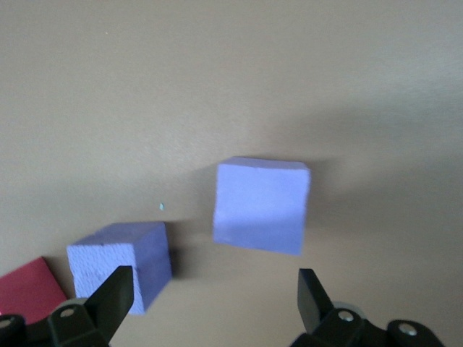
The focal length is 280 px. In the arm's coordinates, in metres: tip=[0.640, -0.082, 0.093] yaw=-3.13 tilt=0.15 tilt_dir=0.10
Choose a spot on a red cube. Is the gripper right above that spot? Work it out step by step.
Red cube: pixel (28, 290)
Where the gripper would land: (238, 233)
Gap right in the image ≈ -0.201 m
Gap up in the image ≈ -0.054 m
Image right, in the arm's axes = (cos(yaw), sin(yaw)) = (cos(-3.13), sin(-3.13)) = (-1.000, -0.012)
Image up, in the arm's axes = (-sin(yaw), cos(yaw)) = (0.012, -1.000)
Move = gap right · image right + gap up · image up = -0.201 · (-1.000, -0.012) + (-0.054) · (0.012, -1.000) = (0.200, 0.056) m
New position = tip + move = (0.640, -0.082) + (0.200, 0.056) = (0.840, -0.026) m
Length of the move = √(0.200² + 0.056²) = 0.208 m
Lined up (within 0.02 m)? 0.208 ≥ 0.02, so no
